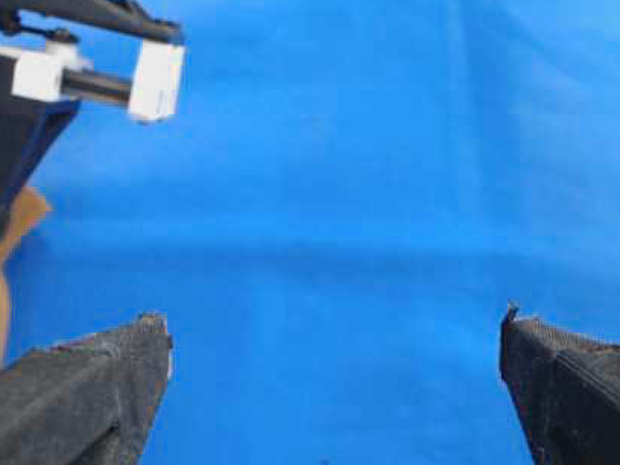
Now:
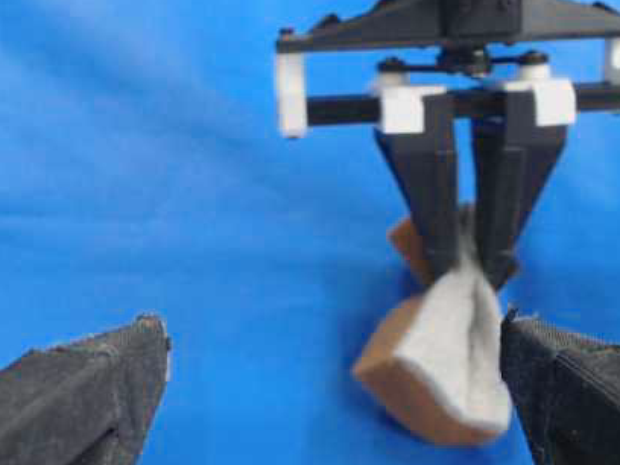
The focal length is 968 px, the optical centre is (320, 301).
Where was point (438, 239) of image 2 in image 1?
moved
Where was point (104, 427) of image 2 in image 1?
on the gripper
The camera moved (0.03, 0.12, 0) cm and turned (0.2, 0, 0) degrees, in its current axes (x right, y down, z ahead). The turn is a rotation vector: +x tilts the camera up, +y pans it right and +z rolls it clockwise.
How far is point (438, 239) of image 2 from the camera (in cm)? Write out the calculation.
In image 1: it moved, so can't triangulate
Depth by eye ≈ 34.8 cm
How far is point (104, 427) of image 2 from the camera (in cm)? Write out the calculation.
In image 1: it moves with the camera, so can't triangulate
Depth by eye ≈ 13.6 cm
